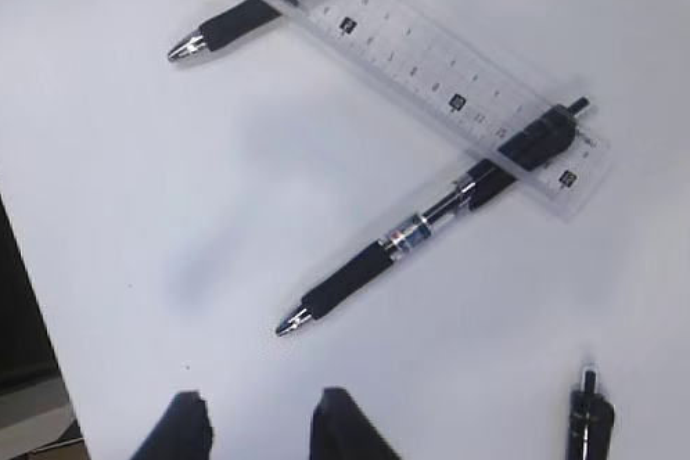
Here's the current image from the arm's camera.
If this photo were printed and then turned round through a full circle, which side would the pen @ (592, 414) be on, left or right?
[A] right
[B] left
A
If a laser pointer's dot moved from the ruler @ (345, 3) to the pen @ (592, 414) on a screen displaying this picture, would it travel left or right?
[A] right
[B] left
A
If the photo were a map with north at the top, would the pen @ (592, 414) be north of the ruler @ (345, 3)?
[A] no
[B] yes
A
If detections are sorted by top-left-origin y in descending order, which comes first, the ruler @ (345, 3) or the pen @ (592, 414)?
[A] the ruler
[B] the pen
B
